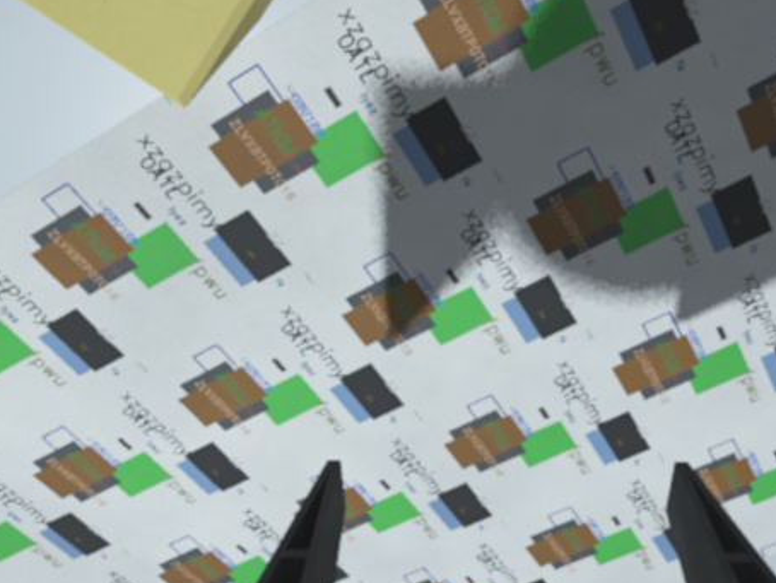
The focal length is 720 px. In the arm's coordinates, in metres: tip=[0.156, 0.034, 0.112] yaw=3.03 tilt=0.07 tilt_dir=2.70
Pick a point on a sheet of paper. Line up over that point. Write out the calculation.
Sheet of paper: pixel (411, 301)
Spot straight below the gripper: (485, 356)
Offset right in the image ≈ -0.018 m
Offset up in the image ≈ 0.017 m
Image right, in the arm's axes = (cos(yaw), sin(yaw)) = (cos(3.03), sin(3.03)) = (-0.994, 0.111)
Image up, in the arm's axes = (-sin(yaw), cos(yaw)) = (-0.111, -0.994)
Move = offset right × image right + offset up × image up = -0.018 × (-0.994, 0.111) + 0.017 × (-0.111, -0.994) = (0.016, -0.019) m
Goal = tip + move = (0.156, 0.034) + (0.016, -0.019) = (0.172, 0.015) m
Distance to move = √(0.016² + (-0.019)²) = 0.025 m
Lined up before moving (within 0.02 m)? 0.025 ≥ 0.02, so no
